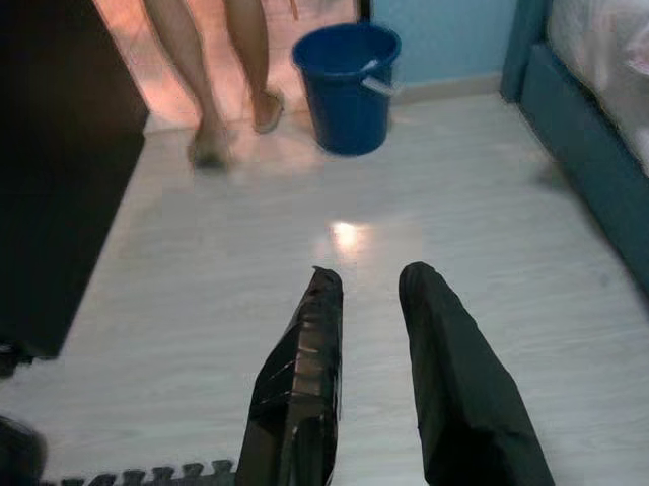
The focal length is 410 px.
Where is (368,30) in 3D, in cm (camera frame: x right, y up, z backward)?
(11.9, 60.2, -118.1)

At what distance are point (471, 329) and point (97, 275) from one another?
113.5 centimetres

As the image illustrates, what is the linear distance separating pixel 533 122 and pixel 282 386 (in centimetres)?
131.7

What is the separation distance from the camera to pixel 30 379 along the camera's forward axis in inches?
34.89

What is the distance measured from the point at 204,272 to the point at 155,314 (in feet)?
0.47

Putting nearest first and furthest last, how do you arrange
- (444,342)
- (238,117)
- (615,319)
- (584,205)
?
(444,342), (615,319), (584,205), (238,117)

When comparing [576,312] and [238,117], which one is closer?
[576,312]

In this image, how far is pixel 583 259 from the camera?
935 millimetres

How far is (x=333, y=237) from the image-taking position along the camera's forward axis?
1.03 m

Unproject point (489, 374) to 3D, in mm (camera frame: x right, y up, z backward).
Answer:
(25, -21, -64)

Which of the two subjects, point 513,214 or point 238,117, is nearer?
point 513,214

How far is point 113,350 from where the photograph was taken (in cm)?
91.0

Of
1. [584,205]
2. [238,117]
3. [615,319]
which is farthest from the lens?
[238,117]

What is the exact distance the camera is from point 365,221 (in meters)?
1.06

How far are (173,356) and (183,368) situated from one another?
1.38 inches

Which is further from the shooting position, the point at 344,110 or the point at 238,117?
the point at 238,117

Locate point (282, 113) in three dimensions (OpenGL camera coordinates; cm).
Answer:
(-15.3, 43.9, -142.7)

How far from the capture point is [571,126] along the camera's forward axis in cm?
97.9

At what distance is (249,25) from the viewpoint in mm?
1137

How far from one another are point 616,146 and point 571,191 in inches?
9.23

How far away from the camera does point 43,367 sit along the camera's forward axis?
899 mm

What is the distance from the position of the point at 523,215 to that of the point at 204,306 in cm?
80.3

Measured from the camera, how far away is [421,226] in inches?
40.58
